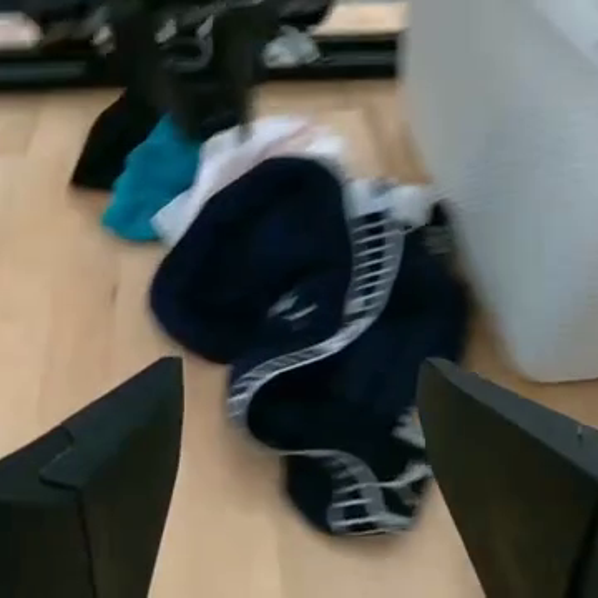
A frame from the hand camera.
(1) So is the blue garment @ [158, 175] left of the fingers, or right of them?
Solution: left
(2) gripper axis vs the navy garment @ [306, 293]: inside 4 centimetres? (yes/no)
Solution: no
(3) How far forward must the end effector still travel before its fingertips draw even with the blue garment @ [158, 175]? No need to be exact.
Solution: 37 centimetres
(4) Would moving the gripper 10 centimetres in its pointing direction leave it still before the navy garment @ [306, 293]? (yes/no)
Solution: yes
